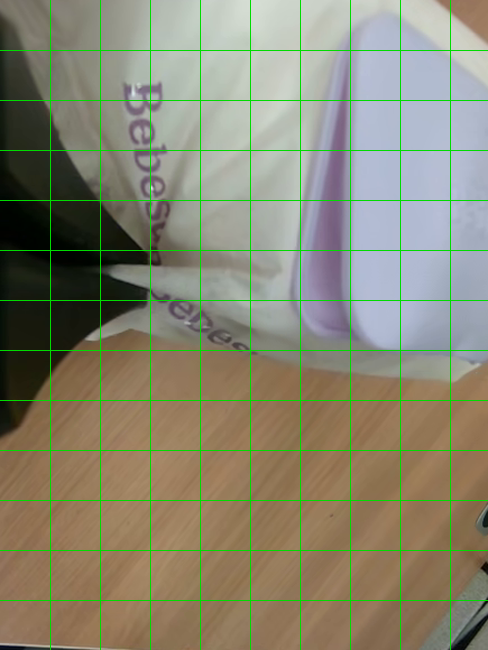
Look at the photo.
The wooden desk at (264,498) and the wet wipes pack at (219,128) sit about 216 millimeters from each other.
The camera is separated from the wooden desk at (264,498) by 254 millimeters.
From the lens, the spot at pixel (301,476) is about 265 millimeters away.
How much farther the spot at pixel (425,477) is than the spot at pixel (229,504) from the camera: 113 millimeters.
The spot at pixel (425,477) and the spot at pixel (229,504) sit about 195 millimeters from each other.
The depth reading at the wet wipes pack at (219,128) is 95 millimeters.
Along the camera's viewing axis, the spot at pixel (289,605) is 321 millimeters out.
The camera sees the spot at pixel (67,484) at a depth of 182 millimeters.
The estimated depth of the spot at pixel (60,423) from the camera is 170 millimeters.
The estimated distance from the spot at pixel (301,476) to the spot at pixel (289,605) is 129 millimeters.
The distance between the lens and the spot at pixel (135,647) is 247 millimeters.
